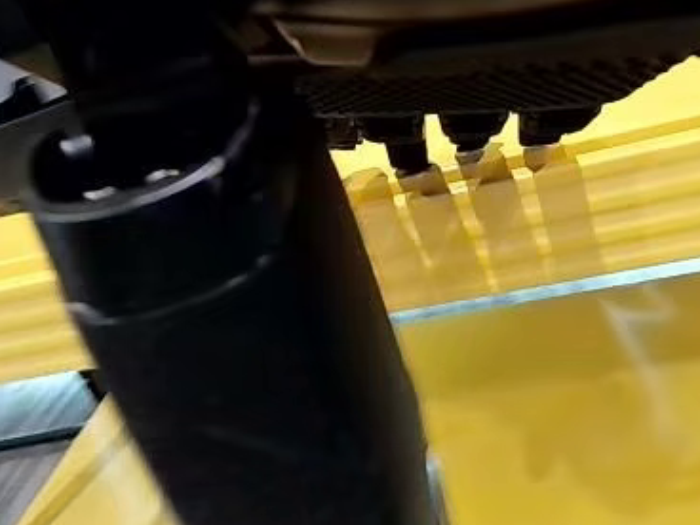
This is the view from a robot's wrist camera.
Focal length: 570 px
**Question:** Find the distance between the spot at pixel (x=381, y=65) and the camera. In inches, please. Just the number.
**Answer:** 2.4

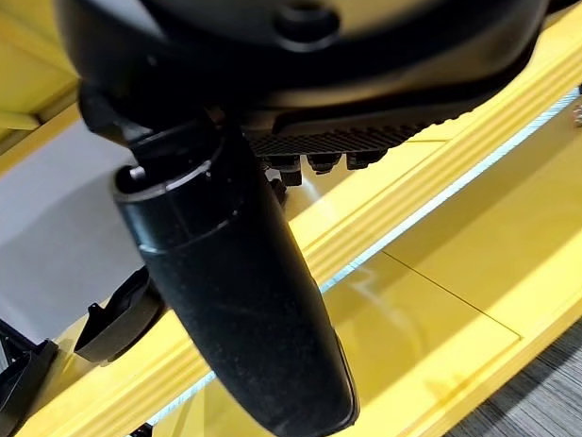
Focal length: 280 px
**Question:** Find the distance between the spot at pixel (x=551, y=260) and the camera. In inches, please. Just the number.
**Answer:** 19.8

